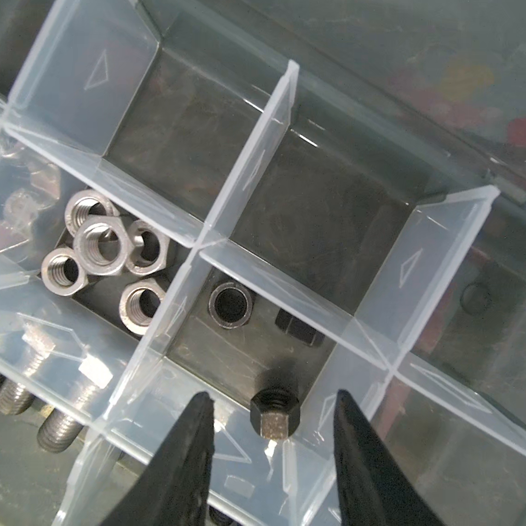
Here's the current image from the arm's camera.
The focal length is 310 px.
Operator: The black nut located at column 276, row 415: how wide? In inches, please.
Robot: Maybe 0.9 inches.
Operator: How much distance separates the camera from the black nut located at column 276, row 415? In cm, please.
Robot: Maybe 13.6 centimeters.
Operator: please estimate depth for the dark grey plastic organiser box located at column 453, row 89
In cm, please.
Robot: 15.0 centimeters or so.
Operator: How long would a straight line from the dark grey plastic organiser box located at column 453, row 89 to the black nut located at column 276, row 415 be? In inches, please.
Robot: I get 6.5 inches.
